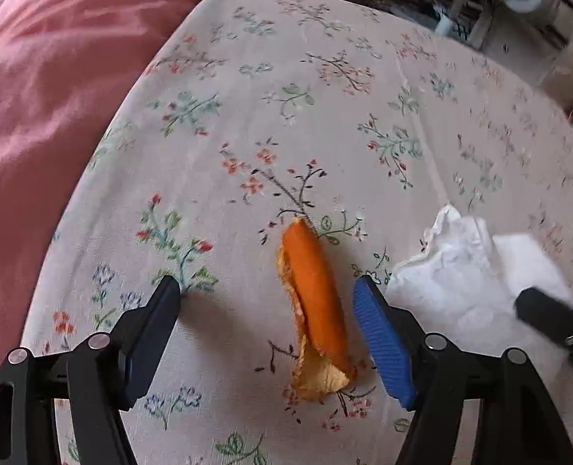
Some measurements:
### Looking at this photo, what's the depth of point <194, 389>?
10.4 cm

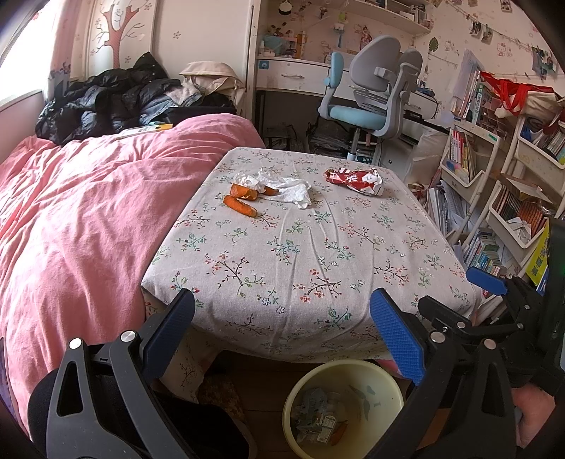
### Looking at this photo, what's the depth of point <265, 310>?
22.3 cm

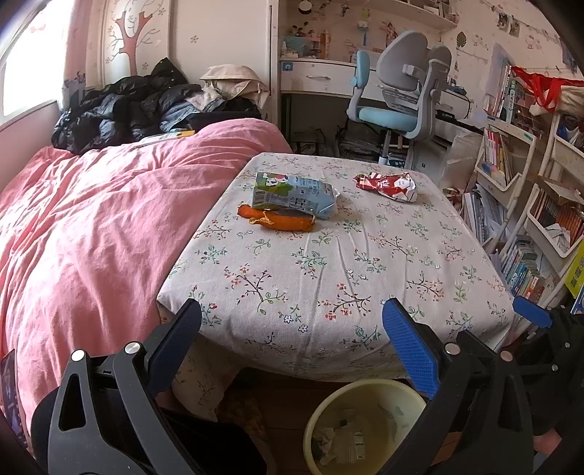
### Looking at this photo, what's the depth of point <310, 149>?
146.4 cm

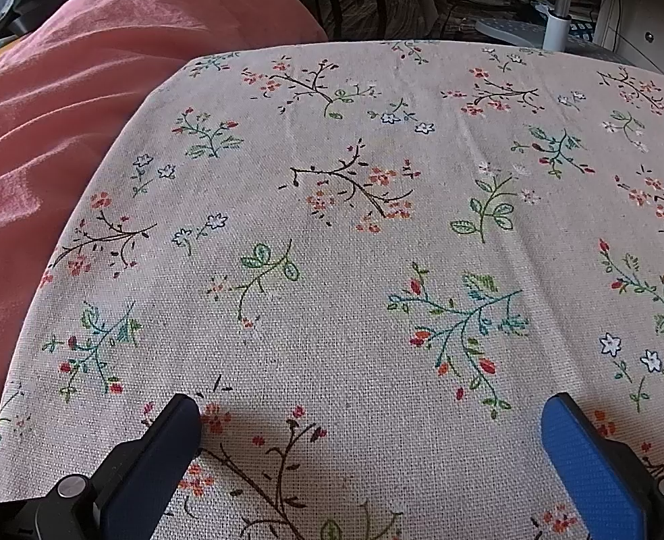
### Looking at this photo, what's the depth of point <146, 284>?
13.8 cm

